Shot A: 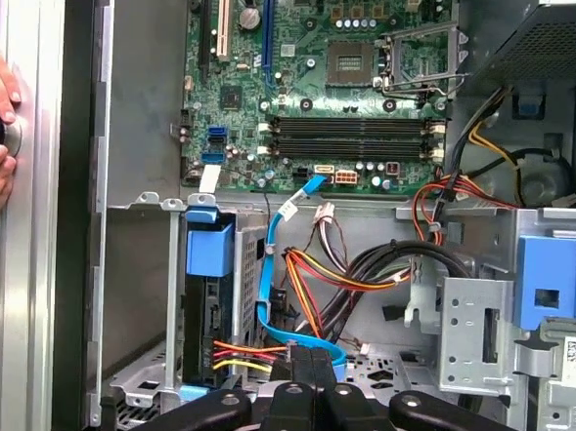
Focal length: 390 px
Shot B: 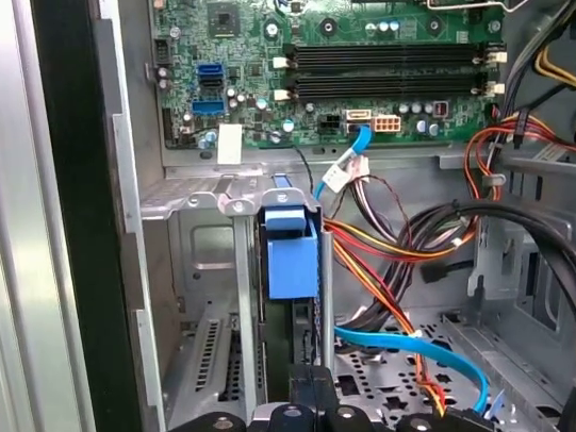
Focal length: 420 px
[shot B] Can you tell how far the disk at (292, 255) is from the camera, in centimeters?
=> roughly 18 centimetres
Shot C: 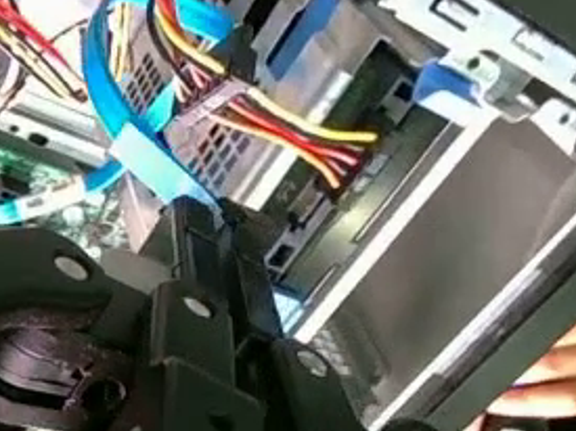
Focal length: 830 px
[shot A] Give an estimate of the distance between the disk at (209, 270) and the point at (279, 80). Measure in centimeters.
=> roughly 21 centimetres
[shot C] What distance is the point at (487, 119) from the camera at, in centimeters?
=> roughly 23 centimetres
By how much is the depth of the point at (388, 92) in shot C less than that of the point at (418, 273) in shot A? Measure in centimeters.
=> 8 centimetres
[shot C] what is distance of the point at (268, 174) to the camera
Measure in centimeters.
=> roughly 23 centimetres
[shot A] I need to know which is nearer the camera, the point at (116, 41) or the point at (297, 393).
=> the point at (297, 393)
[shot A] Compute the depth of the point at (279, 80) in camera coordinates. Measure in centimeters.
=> roughly 35 centimetres
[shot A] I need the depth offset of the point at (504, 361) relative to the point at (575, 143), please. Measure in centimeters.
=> roughly -13 centimetres
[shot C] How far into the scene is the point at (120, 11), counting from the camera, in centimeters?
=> roughly 25 centimetres
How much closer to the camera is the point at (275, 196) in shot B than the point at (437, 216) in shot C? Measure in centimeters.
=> 15 centimetres
